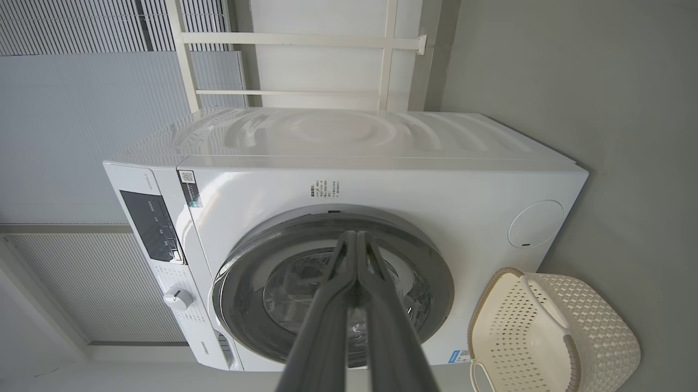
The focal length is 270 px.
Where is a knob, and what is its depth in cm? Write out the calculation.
Pixel: (179, 298)
Edge pixels: (169, 289), (187, 308)
Span in pixels = √((187 − 169)² + (308 − 289)²) = 26 px
Actual span ≈ 5.1 cm
Distance = focal length × actual span ÷ span in pixels = 270 × 5.1 ÷ 26 = 53.0 cm
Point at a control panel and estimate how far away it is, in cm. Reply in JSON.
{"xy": [150, 223], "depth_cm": 44.1}
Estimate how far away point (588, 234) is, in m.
0.457
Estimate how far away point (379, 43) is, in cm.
99.9
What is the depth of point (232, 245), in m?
0.464
